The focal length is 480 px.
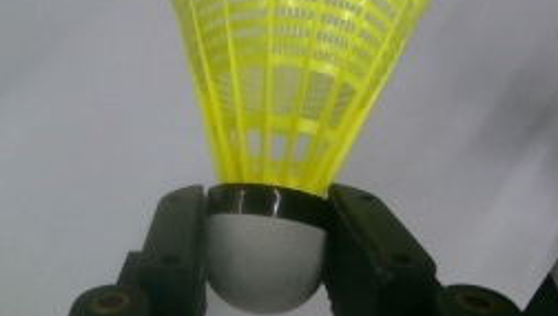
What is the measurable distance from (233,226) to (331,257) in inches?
0.80

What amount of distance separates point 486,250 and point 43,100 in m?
0.319

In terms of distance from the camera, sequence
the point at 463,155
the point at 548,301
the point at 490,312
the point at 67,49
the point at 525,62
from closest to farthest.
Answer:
the point at 490,312
the point at 67,49
the point at 463,155
the point at 525,62
the point at 548,301

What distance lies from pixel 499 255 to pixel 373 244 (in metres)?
0.326

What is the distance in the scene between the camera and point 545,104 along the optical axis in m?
0.418

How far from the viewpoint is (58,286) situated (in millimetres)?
250

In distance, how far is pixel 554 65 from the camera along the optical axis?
432mm

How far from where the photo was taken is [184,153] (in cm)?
29.7

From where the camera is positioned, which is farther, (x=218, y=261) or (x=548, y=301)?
(x=548, y=301)

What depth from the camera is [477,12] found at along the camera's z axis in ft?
1.360

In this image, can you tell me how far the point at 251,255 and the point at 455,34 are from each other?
0.359m

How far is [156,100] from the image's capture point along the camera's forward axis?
298 mm

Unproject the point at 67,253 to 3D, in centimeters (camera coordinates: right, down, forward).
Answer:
(-11.9, 5.4, 25.6)

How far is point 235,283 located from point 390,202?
26.8 centimetres

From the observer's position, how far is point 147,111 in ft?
0.963

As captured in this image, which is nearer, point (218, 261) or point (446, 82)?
point (218, 261)

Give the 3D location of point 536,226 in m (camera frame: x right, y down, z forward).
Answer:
(0.193, 0.053, 0.386)

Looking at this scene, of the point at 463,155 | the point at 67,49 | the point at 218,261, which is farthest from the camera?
the point at 463,155

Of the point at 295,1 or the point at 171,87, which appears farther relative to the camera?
the point at 171,87

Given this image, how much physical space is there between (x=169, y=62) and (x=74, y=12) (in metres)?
0.065

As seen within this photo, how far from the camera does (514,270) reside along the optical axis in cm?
36.9

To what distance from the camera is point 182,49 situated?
12.28 inches

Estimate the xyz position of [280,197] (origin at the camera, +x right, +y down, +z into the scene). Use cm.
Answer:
(0.0, 0.7, 8.9)
